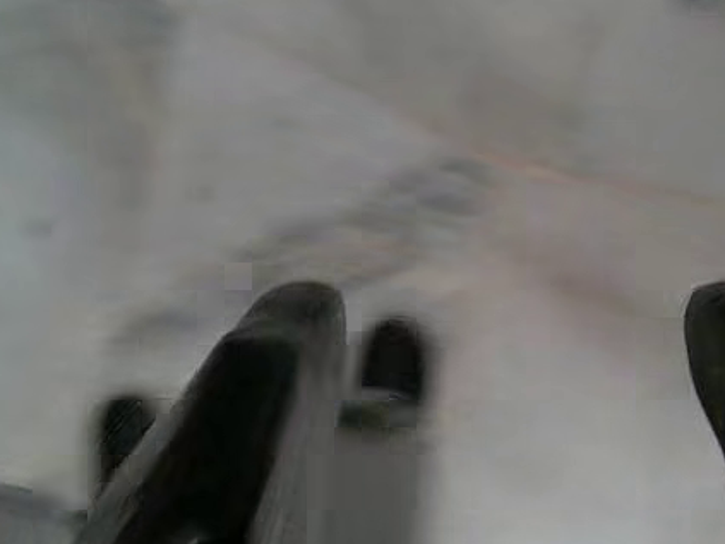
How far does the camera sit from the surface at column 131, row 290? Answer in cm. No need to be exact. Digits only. 65
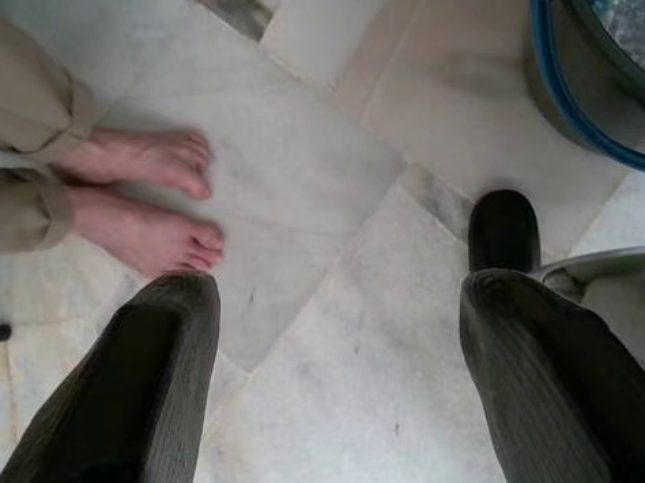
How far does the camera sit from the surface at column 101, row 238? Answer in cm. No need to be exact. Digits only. 62
